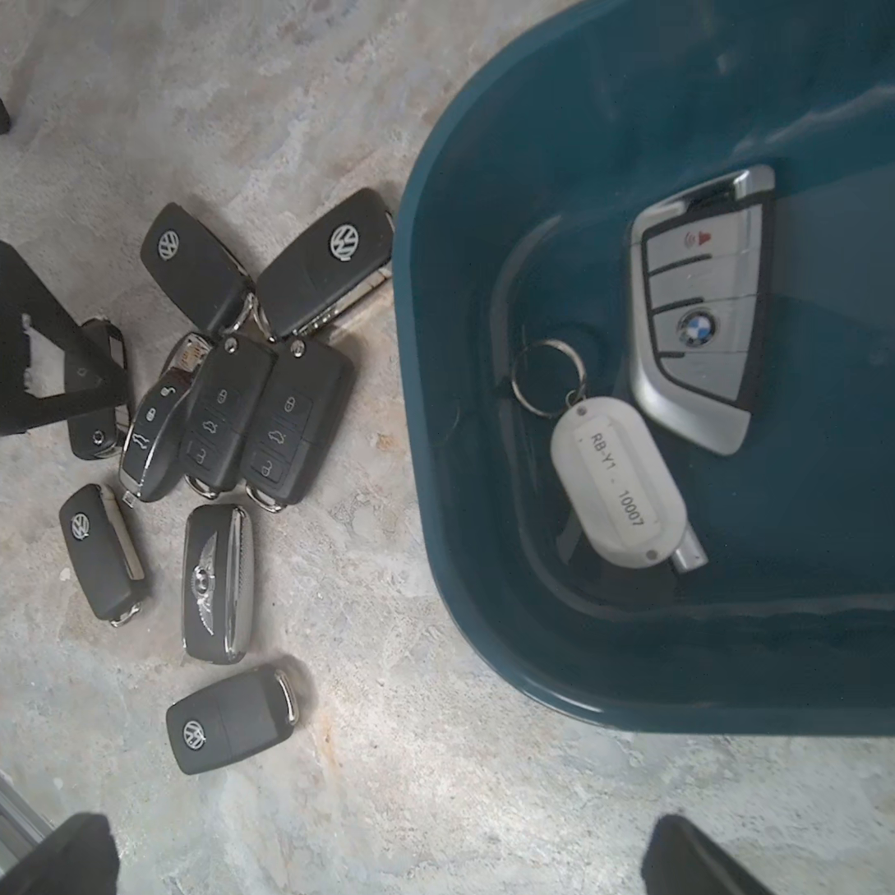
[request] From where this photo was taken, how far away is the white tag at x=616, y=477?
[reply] The white tag at x=616, y=477 sits about 180 mm away.
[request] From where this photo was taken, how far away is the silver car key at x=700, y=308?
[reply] The silver car key at x=700, y=308 sits about 170 mm away.
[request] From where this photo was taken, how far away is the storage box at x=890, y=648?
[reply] The storage box at x=890, y=648 sits about 147 mm away.
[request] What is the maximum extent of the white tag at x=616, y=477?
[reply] Roughly 56 mm.
